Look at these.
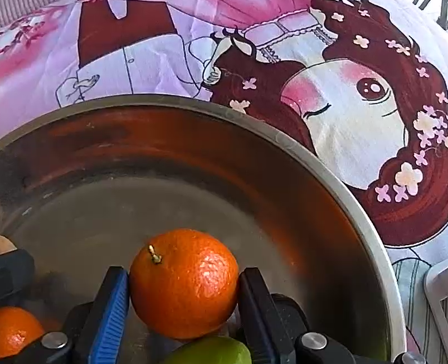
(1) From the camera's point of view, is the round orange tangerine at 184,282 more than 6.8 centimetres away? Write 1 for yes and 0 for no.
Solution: 1
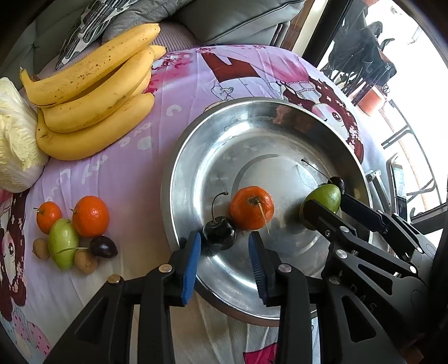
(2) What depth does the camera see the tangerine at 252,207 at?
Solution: 13.4 centimetres
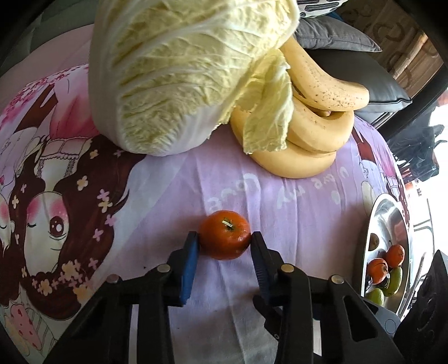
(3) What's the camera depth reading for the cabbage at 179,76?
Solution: 5.5 centimetres
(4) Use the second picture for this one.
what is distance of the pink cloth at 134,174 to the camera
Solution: 16.1 centimetres
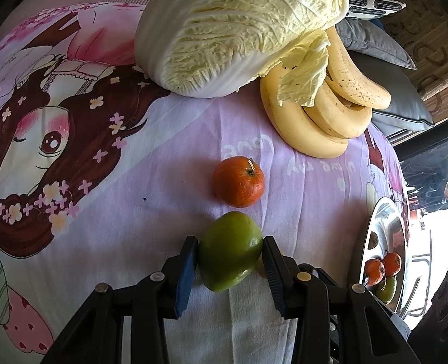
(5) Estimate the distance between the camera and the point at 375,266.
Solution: 16.7 centimetres
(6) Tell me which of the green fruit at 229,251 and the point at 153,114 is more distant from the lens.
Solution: the point at 153,114
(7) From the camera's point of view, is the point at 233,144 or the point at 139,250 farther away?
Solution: the point at 233,144
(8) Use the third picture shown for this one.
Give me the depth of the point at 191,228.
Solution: 13.1 centimetres
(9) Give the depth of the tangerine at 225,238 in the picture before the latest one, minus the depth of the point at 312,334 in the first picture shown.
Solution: 3.0 centimetres
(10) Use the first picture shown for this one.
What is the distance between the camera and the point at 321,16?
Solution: 23.7 centimetres
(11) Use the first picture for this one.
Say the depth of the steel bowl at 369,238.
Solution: 12.3 centimetres
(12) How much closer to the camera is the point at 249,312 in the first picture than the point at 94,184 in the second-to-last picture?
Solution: 2.0 centimetres
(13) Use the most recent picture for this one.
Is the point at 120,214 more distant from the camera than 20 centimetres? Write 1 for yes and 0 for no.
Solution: 0
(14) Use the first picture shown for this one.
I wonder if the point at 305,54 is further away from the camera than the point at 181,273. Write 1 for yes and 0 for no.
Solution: 1
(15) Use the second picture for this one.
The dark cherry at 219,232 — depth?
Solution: 13.4 centimetres
